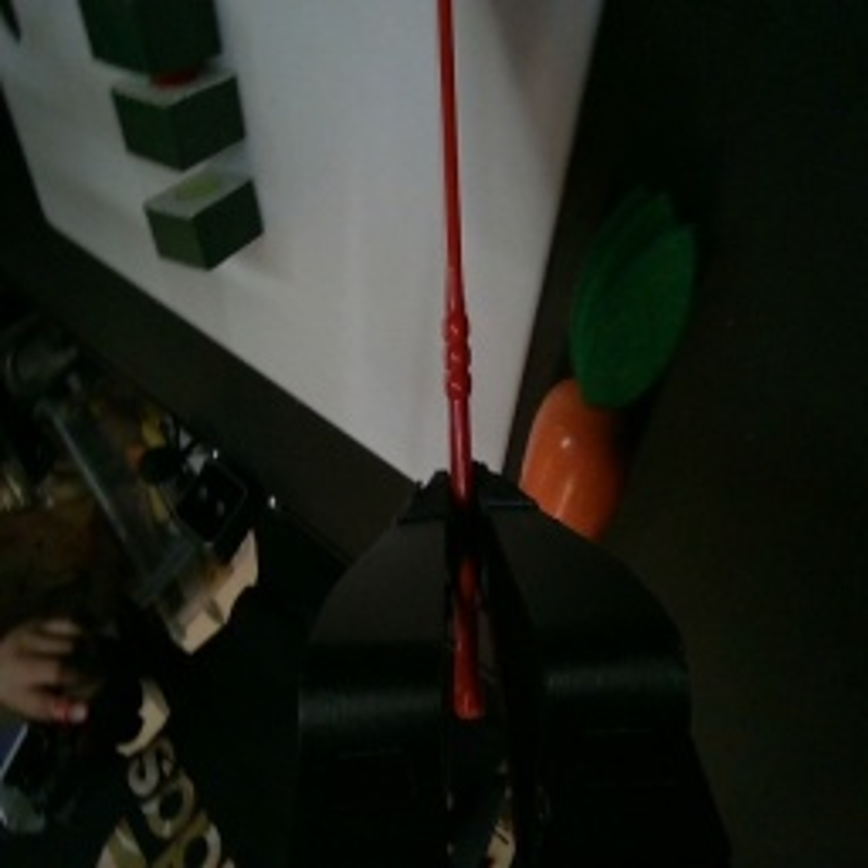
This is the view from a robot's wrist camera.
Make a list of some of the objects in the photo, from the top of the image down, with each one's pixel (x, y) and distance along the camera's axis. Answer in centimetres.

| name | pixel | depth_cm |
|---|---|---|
| green block | [181, 127] | 21.0 |
| green block | [205, 218] | 23.0 |
| white board | [340, 296] | 25.0 |

